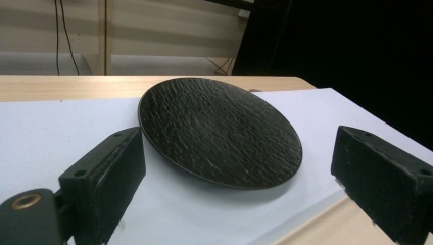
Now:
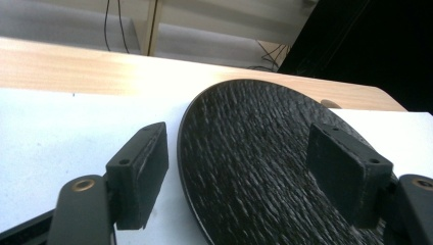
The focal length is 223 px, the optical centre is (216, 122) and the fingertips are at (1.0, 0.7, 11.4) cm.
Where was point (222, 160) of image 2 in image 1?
[169, 124]
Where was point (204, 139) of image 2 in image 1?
[156, 113]
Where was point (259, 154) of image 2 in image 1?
[196, 120]
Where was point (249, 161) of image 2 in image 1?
[188, 124]
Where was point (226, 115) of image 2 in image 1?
[170, 100]
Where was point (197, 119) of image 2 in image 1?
[149, 103]
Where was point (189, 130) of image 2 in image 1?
[144, 108]
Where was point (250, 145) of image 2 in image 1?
[189, 116]
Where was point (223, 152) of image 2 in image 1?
[169, 120]
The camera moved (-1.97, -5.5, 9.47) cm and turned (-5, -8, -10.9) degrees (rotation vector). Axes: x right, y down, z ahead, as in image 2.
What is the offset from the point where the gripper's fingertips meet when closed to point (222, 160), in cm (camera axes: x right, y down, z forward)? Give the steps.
In image 1: (169, 124)
Lens distortion: small
Corrected for the turn = (169, 124) rotated by (5, 8, 10.9) degrees = (203, 99)
Parallax in y = 99 - 160 = -61 px
Pixels from centre = 99 - 122 = -23 px
Depth = (focal length × move down - pixels from centre × move ahead) / parallax = (223 × (-5.5) - (-23) × 9.47) / (-61) = (-1226.5 - (-217.81)) / (-61) = -1008.69 / (-61) = 16.5 cm
Right of the camera = (x - centre x) × depth / focal length = (222 - 216) × 16.5 / 223 = 0.4 cm
Down from the camera = (y - centre y) × depth / focal length = (160 - 122) × 16.5 / 223 = 2.8 cm
From the fingertips = (right, down, depth) - fingertips = (0.4, 2.8, 16.5) - (1.0, 0.7, 11.4) = (-0.6, 2.1, 5.1) cm
Between the fingers? no
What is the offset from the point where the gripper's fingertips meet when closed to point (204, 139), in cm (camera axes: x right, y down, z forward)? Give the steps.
In image 1: (156, 113)
Lens distortion: small
Corrected for the turn = (156, 113) rotated by (5, 8, 10.9) degrees = (192, 86)
Parallax in y = 86 - 139 = -53 px
Pixels from centre = 86 - 122 = -36 px
Depth = (focal length × move down - pixels from centre × move ahead) / parallax = (223 × (-5.5) - (-36) × 9.47) / (-53) = (-1226.5 - (-340.92)) / (-53) = -885.58 / (-53) = 16.7 cm
Right of the camera = (x - centre x) × depth / focal length = (204 - 216) × 16.7 / 223 = -0.9 cm
Down from the camera = (y - centre y) × depth / focal length = (139 - 122) × 16.7 / 223 = 1.3 cm
From the fingertips = (right, down, depth) - fingertips = (-0.9, 1.3, 16.7) - (1.0, 0.7, 11.4) = (-1.9, 0.6, 5.3) cm
Between the fingers? no
